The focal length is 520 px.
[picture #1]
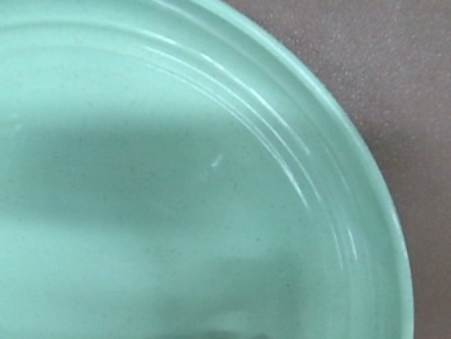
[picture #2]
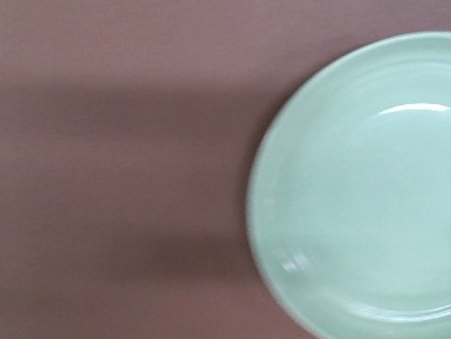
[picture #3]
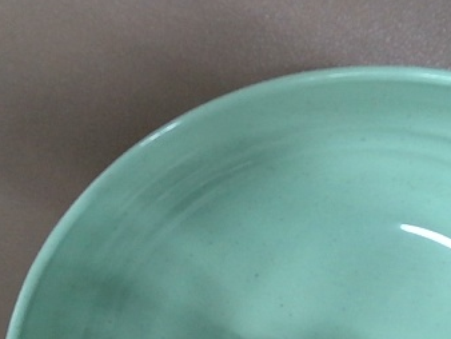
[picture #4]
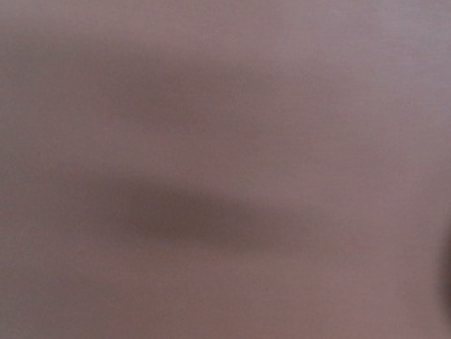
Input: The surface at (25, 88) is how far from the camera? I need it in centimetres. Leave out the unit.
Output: 35.7
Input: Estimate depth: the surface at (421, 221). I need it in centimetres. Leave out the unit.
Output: 34.0
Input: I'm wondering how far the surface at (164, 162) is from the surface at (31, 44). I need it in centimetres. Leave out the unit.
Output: 11.2
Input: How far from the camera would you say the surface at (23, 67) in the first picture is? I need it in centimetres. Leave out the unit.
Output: 15.4
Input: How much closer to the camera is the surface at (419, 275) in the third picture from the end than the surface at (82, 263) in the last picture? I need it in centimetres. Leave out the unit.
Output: 6.3
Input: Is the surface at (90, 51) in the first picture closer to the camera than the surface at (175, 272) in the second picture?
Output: yes
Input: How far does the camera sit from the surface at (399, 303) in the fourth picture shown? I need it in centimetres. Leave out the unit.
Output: 35.5
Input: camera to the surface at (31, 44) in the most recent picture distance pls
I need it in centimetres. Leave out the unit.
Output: 35.0
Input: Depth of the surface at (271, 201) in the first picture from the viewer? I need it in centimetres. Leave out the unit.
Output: 15.2
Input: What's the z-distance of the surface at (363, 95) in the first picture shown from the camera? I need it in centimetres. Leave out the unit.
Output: 15.2
